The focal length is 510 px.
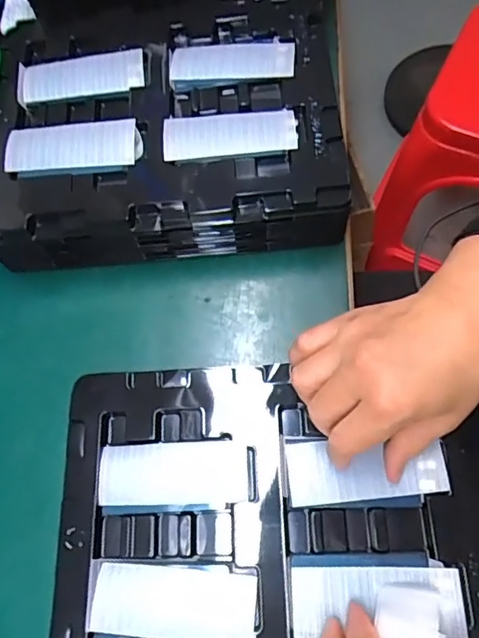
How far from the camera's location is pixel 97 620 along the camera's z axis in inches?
12.32

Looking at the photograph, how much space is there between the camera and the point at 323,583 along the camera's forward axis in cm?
31.4

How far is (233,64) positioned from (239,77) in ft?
0.055

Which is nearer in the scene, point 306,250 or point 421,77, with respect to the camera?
point 306,250

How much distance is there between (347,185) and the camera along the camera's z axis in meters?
0.368

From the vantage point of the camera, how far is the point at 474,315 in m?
0.283

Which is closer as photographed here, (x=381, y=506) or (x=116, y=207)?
(x=381, y=506)

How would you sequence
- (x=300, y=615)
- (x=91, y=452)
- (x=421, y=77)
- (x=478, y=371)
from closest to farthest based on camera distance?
(x=478, y=371) < (x=300, y=615) < (x=91, y=452) < (x=421, y=77)

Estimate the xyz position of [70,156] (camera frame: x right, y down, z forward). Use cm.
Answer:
(-12.8, -12.3, 38.8)

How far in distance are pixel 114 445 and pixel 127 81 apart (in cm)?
28.9

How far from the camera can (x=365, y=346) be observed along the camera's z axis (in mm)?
287

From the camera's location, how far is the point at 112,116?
40.8 centimetres

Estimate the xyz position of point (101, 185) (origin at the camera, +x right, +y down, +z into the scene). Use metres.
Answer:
(-0.107, -0.103, 0.398)

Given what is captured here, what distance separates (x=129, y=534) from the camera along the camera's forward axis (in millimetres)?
335

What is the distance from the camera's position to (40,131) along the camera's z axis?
0.402 meters

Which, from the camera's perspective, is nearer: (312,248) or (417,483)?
(417,483)

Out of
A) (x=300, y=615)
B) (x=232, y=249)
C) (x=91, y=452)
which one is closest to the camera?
(x=300, y=615)

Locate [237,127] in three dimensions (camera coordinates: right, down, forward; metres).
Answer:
(-0.002, -0.149, 0.399)

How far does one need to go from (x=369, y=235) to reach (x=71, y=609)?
774 mm

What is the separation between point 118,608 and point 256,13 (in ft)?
1.651

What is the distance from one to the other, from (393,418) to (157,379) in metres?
0.174

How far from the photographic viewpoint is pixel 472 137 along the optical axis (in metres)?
0.753

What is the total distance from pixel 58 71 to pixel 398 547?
0.443m
